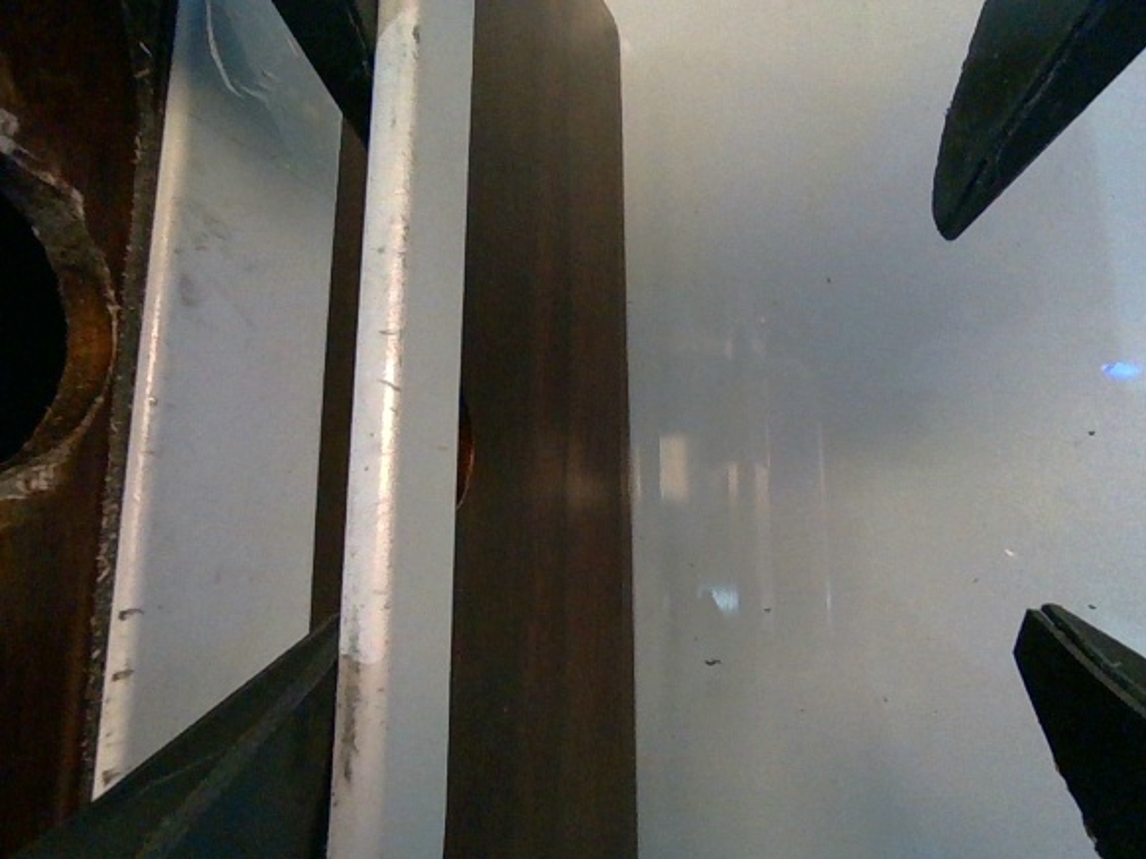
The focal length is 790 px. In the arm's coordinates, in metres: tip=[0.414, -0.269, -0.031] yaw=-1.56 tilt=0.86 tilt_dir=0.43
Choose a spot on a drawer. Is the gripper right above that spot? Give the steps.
Drawer: pixel (239, 495)
Going straight down, the gripper lands at: (862, 656)
Gap right in the picture: about -0.054 m
Gap up in the picture: about 0.016 m
Picture right, in the arm's axes = (cos(yaw), sin(yaw)) = (cos(-1.56), sin(-1.56)) = (0.011, -1.000)
Picture up, in the arm's axes = (-sin(yaw), cos(yaw)) = (1.000, 0.011)
Move = gap right * picture right + gap up * picture up = -0.054 * (0.011, -1.000) + 0.016 * (1.000, 0.011) = (0.015, 0.054) m
Target = tip + move = (0.414, -0.269) + (0.015, 0.054) = (0.429, -0.215) m
Length of the move = sqrt(0.015^2 + 0.054^2) = 0.056 m
Lined up (within 0.02 m)? 0.056 >= 0.02, so no
